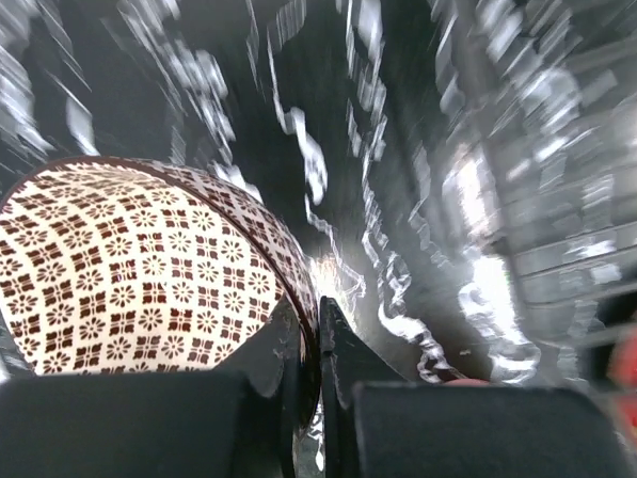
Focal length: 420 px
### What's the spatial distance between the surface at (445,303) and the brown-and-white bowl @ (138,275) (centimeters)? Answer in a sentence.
The real-world distance between the surface at (445,303) and the brown-and-white bowl @ (138,275) is approximately 19.2 centimeters.

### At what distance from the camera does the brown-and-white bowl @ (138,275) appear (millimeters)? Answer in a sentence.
The camera is separated from the brown-and-white bowl @ (138,275) by 172 millimeters.

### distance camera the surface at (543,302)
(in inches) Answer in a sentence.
The depth of the surface at (543,302) is 10.5 inches.

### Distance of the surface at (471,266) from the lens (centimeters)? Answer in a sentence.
The surface at (471,266) is at a depth of 26.7 centimeters.

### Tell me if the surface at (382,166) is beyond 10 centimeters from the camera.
yep

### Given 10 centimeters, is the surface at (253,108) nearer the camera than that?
nope

